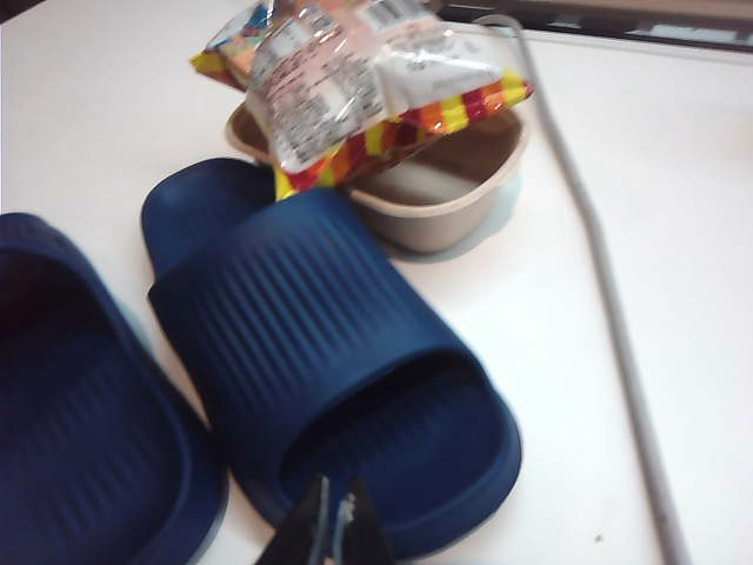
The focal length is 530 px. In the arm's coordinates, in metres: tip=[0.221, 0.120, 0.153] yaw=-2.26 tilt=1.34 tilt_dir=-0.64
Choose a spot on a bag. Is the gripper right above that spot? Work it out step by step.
Bag: pixel (342, 71)
Where the gripper would land: below the image
Offset right in the image ≈ -0.018 m
Offset up in the image ≈ 0.207 m
Image right, in the arm's axes = (cos(yaw), sin(yaw)) = (cos(-2.26), sin(-2.26)) = (-0.636, -0.772)
Image up, in the arm's axes = (-sin(yaw), cos(yaw)) = (0.772, -0.636)
Move = offset right × image right + offset up × image up = -0.018 × (-0.636, -0.772) + 0.207 × (0.772, -0.636) = (0.171, -0.118) m
Goal = tip + move = (0.221, 0.120) + (0.171, -0.118) = (0.392, 0.002) m
Distance to move = √(0.171² + (-0.118)²) = 0.208 m
Lined up (within 0.02 m)? 0.208 ≥ 0.02, so no
